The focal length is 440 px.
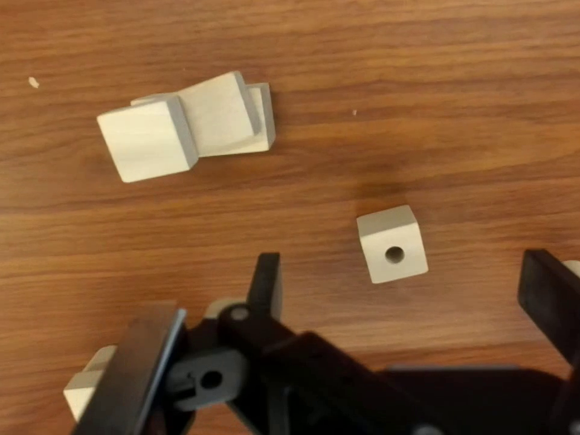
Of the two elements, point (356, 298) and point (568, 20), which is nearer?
point (568, 20)

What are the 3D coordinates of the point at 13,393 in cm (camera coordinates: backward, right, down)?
(-32.3, -18.9, 12.1)

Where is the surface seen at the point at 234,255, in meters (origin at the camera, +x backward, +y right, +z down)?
(-0.266, -0.032, 0.022)

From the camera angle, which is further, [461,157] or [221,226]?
[221,226]

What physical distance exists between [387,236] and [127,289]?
0.542ft

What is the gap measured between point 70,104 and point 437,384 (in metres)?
0.236

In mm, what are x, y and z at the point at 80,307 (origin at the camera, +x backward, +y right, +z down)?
(-291, -131, 56)

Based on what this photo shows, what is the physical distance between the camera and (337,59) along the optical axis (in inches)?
8.81

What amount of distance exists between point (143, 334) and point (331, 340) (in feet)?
0.624

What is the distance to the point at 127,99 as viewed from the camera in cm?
24.4

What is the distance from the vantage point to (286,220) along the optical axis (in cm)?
25.5

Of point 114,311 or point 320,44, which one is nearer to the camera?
point 320,44

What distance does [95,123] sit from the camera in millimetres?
249

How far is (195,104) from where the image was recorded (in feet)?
0.649

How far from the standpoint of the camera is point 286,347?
9.6 cm

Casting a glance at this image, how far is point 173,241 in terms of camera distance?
267mm

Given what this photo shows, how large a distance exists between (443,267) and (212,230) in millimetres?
137

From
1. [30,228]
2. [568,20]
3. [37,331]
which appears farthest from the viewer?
[37,331]

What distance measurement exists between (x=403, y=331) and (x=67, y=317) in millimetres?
212

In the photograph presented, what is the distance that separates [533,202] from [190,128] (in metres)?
0.184

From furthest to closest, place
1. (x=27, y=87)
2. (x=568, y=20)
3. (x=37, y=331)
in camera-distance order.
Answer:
1. (x=37, y=331)
2. (x=27, y=87)
3. (x=568, y=20)

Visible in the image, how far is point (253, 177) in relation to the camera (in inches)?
9.76

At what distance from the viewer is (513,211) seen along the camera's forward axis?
9.34 inches
